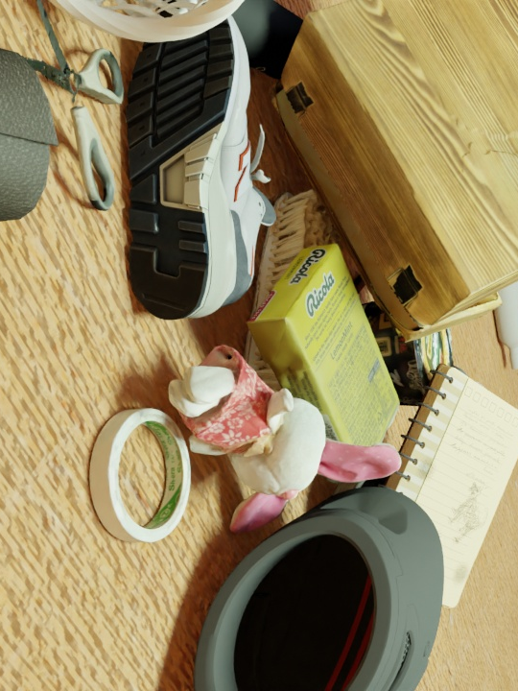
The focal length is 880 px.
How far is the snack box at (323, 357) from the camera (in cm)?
76.0
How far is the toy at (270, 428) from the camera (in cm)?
67.7
